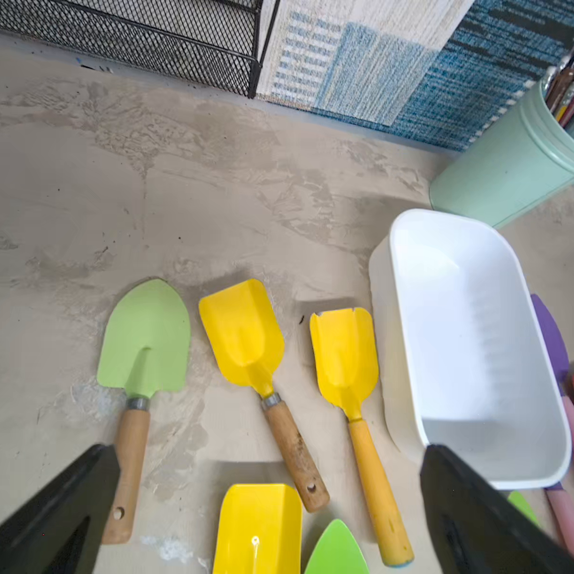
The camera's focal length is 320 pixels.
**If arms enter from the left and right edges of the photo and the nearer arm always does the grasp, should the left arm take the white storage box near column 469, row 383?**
no

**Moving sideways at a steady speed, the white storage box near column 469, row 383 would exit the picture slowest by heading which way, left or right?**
left

